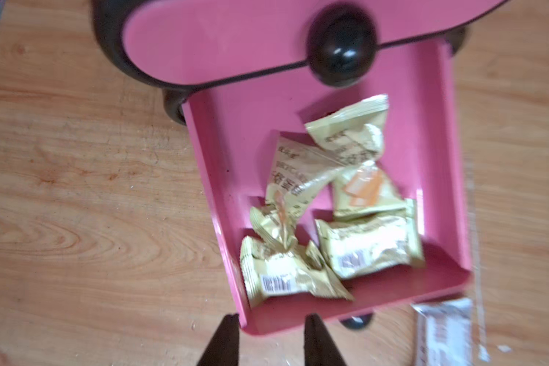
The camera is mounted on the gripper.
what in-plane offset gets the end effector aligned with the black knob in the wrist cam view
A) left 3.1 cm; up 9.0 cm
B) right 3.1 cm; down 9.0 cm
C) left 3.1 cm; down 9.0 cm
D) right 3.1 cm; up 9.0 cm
D
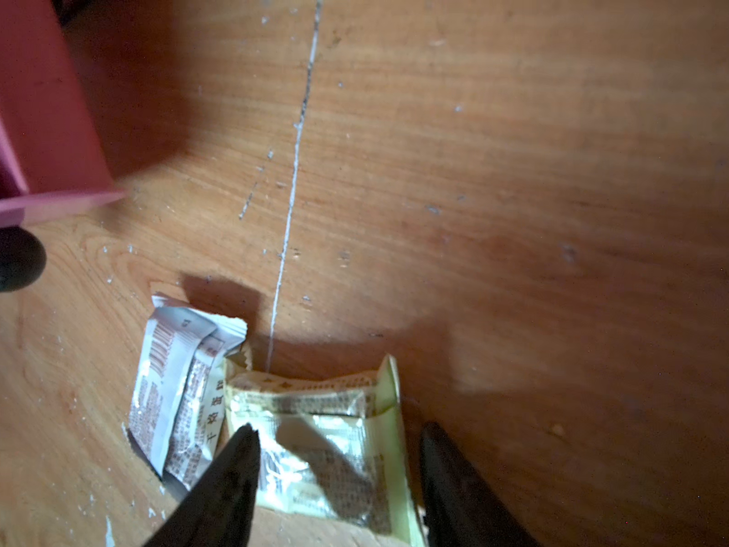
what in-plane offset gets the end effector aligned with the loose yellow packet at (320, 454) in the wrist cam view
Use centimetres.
left 0.6 cm; down 0.1 cm
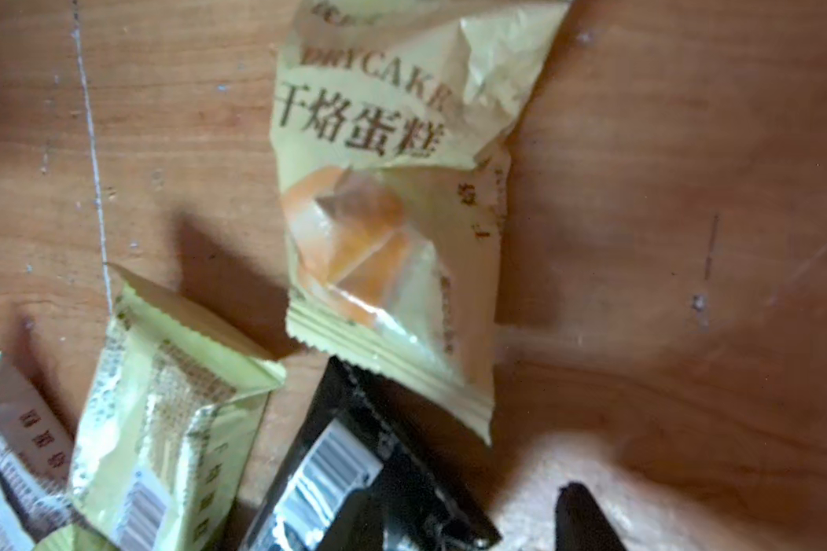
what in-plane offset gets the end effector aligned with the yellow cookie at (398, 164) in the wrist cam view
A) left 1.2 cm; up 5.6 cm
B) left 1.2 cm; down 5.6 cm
A
